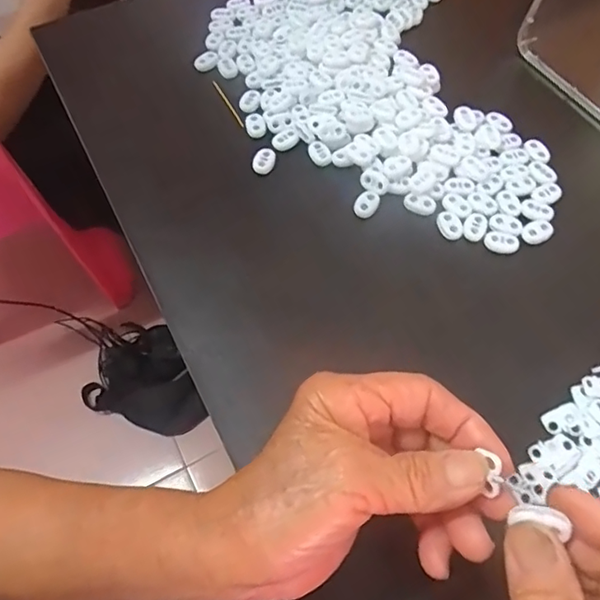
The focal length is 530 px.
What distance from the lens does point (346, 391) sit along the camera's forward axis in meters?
0.217

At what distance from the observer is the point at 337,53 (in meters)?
0.436

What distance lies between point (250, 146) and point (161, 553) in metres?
0.296

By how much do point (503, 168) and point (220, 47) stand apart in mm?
261

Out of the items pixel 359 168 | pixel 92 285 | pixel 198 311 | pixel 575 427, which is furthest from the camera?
pixel 92 285

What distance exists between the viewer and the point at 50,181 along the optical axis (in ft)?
2.835

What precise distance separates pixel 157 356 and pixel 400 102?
0.848 m

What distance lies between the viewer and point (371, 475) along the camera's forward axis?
0.201m

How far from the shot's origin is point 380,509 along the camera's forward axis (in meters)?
0.200

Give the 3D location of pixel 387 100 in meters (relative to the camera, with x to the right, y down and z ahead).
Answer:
(0.069, -0.158, 0.419)

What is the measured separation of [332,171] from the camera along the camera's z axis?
0.400 meters

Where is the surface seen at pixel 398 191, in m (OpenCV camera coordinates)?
(0.071, -0.079, 0.385)

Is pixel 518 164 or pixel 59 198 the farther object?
pixel 59 198

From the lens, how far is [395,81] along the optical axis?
428mm

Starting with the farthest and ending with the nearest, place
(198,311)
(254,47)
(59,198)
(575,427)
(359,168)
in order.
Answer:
(59,198) > (254,47) > (359,168) > (198,311) > (575,427)

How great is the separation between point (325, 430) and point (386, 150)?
0.255m

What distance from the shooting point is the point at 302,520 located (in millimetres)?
196

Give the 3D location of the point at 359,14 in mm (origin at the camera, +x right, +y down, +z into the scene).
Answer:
(54, -259, 477)

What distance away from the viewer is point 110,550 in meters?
0.228

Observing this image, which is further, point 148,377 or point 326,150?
point 148,377

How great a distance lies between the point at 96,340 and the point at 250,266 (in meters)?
0.848

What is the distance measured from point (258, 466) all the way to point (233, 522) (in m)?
0.022

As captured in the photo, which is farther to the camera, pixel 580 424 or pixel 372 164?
pixel 372 164
